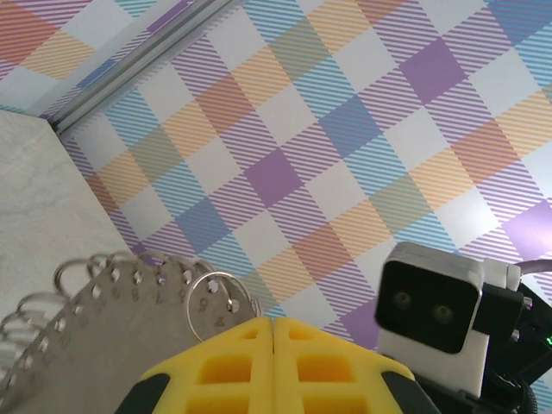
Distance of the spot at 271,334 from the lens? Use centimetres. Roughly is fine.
Somewhere near 8 centimetres.
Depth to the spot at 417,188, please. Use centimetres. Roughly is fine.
Roughly 64 centimetres.
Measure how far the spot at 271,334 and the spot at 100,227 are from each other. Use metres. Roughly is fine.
Straight line: 0.60 metres.
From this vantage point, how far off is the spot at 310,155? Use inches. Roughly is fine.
Roughly 26 inches.
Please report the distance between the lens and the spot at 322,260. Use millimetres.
Roughly 674 millimetres.
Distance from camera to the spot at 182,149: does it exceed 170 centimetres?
nope
